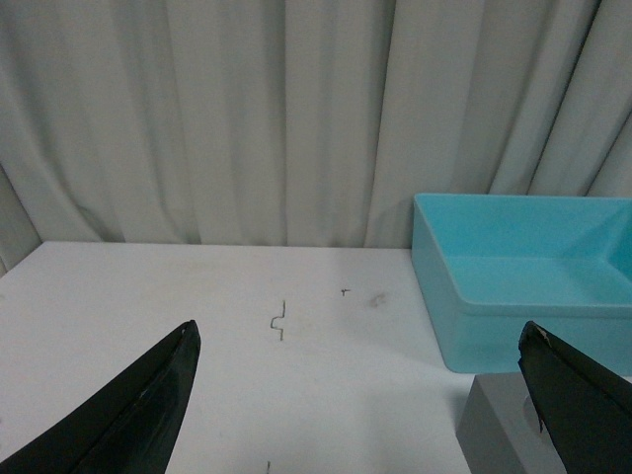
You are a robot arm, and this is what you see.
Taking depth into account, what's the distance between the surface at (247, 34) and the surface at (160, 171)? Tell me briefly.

About 8.7 inches, straight-line.

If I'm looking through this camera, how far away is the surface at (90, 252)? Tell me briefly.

Around 23.5 inches.

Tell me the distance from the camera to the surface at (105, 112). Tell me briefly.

I'd estimate 19.1 inches.

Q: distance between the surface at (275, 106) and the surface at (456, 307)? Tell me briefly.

Estimated: 12.5 inches.

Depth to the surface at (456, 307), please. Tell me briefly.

I'd estimate 14.5 inches.

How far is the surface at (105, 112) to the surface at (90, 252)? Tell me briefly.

Approximately 8.8 inches.

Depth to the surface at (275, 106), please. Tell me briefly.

It's roughly 19.2 inches from the lens.

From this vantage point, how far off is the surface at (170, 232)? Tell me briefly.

23.7 inches or so.

